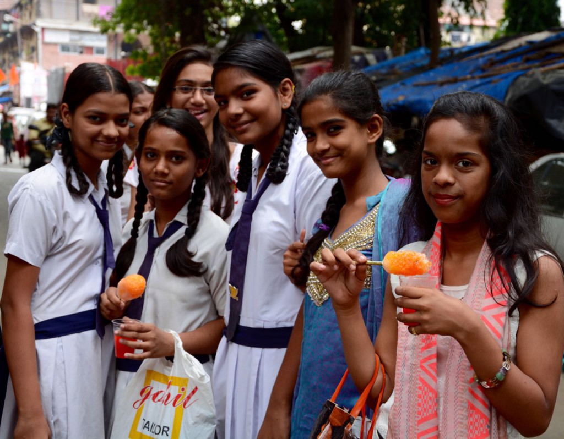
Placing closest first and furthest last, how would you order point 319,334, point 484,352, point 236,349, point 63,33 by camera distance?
point 484,352, point 319,334, point 236,349, point 63,33

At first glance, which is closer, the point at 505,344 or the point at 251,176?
the point at 505,344

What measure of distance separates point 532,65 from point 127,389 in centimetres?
926

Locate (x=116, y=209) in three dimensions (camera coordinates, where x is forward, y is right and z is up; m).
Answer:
(3.19, -0.82, 0.05)

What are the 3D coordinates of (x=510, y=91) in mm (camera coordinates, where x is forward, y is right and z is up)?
(8609, 3058, 1723)

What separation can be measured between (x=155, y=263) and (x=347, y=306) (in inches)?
46.6

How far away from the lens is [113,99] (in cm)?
293

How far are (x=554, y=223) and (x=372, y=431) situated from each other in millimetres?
4799

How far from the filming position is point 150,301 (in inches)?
112

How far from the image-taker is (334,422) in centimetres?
191

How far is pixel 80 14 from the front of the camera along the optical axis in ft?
182

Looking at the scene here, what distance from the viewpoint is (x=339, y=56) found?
9.33m

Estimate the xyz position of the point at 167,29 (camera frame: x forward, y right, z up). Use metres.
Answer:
(17.09, -3.05, 5.05)

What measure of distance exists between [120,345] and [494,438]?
5.16ft

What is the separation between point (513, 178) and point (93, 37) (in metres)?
58.4

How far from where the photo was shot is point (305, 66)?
15.1 m

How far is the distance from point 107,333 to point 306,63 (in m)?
13.7

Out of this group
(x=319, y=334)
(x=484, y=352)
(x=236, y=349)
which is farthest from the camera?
(x=236, y=349)

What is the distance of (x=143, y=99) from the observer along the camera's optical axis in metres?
4.88

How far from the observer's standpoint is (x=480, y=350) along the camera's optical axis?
1687mm

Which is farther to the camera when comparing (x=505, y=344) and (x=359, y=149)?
(x=359, y=149)

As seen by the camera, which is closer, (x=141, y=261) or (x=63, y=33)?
(x=141, y=261)

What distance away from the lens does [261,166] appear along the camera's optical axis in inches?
116
